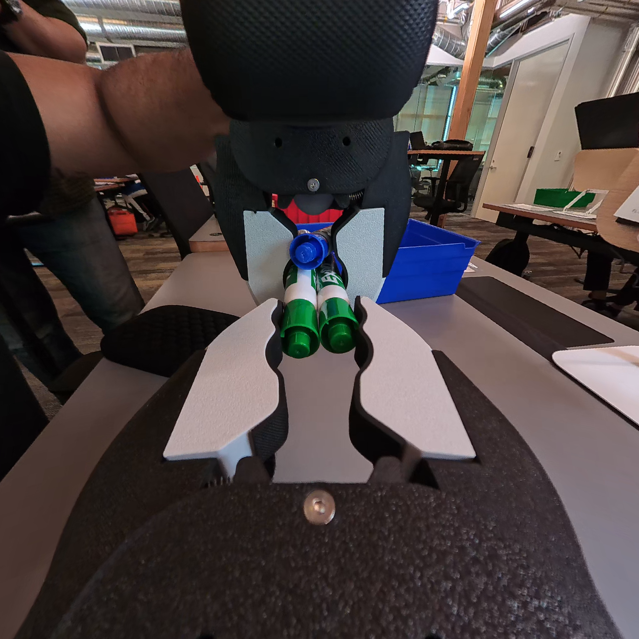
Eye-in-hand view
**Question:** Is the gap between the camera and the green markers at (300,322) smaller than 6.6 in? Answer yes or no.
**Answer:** yes

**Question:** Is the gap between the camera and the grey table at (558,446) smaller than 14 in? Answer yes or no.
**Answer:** yes

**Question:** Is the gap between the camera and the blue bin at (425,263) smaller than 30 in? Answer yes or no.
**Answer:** yes

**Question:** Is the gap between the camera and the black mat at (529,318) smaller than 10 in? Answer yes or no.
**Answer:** no

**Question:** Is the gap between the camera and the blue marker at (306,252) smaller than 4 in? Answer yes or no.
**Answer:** no

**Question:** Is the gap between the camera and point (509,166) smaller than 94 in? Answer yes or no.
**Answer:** no

